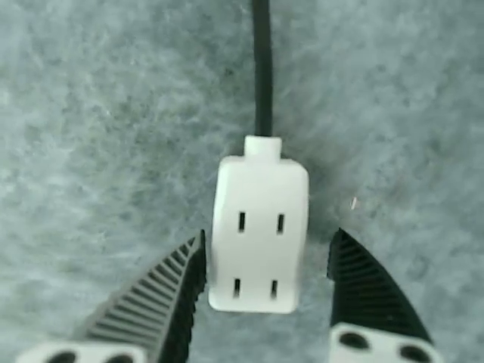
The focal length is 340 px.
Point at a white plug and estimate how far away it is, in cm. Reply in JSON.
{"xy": [261, 208], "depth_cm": 10.8}
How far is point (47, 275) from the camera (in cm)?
13.1
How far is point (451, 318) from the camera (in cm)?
13.3
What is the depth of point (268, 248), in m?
0.109
